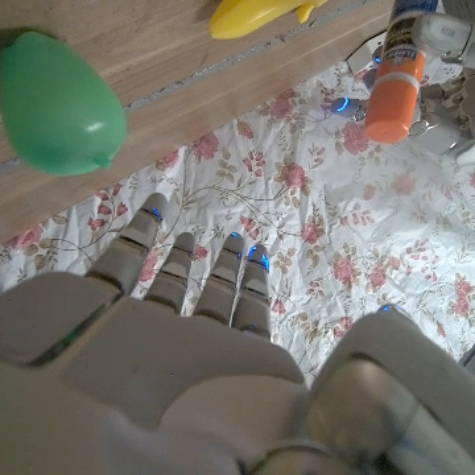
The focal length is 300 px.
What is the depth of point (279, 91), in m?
0.68
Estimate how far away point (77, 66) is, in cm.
17.9
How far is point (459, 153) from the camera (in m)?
0.24
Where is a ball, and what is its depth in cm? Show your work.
Position in the image: (60, 102)
Opposite edges: (14, 149), (93, 70)
Size in the image = sqrt((93 - 14)^2 + (149 - 70)^2) = 112 px
True size ≈ 6.5 cm
Distance from the camera = focal length * true size / size in the image = 300 * 6.5 / 112 = 17.4 cm
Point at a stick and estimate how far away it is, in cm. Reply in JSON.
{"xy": [397, 77], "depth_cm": 17.8}
